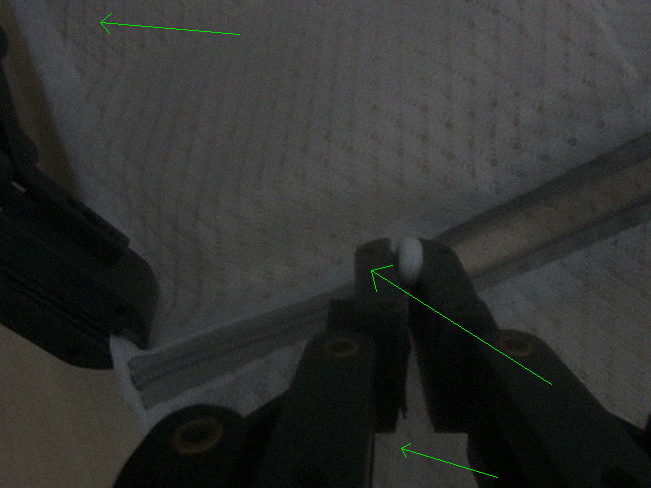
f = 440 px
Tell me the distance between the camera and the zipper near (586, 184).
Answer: About 0.125 metres.
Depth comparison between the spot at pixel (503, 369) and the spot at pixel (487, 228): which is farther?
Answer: It would be the spot at pixel (487, 228).
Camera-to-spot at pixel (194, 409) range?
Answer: That's 0.062 metres.
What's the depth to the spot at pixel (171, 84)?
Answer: 0.151 metres, roughly.
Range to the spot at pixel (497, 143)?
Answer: I'd say 0.129 metres.
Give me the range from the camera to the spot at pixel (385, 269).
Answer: 0.087 metres from the camera.
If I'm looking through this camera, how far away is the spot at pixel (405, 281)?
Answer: That's 0.089 metres.
